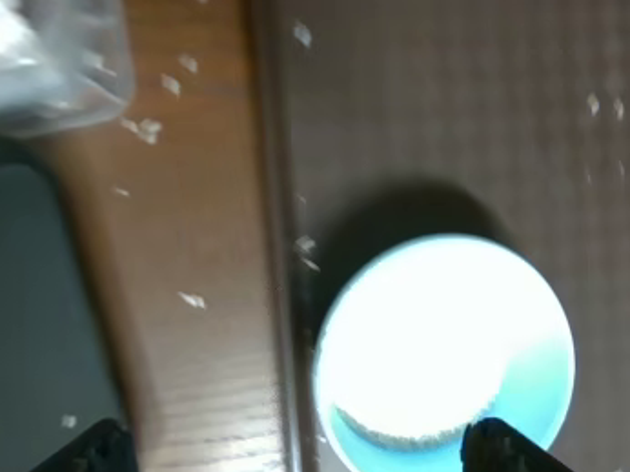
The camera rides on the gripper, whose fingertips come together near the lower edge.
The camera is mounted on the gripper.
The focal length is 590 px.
Please give the horizontal and the vertical move that line up the jaws with the brown serving tray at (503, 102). Round it.
right by 11 cm; up by 0 cm

Along the tool's pointing axis, how far past the tip is the brown serving tray? Round it.
24 cm

